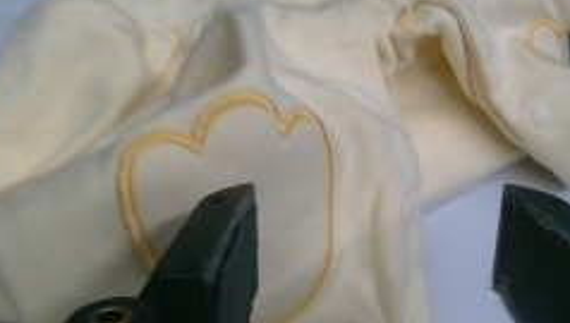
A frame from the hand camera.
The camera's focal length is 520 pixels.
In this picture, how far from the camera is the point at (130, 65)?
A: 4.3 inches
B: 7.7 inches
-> B: 7.7 inches
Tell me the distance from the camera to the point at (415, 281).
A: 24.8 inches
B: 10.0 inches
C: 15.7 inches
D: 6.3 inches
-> D: 6.3 inches
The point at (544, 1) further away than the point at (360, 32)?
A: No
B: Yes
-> B: Yes
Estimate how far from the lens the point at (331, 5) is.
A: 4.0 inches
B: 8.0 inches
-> B: 8.0 inches
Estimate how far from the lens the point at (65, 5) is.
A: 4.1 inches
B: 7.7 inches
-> B: 7.7 inches
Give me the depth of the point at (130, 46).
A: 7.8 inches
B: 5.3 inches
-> A: 7.8 inches
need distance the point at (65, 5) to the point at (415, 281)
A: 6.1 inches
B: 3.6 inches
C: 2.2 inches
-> A: 6.1 inches
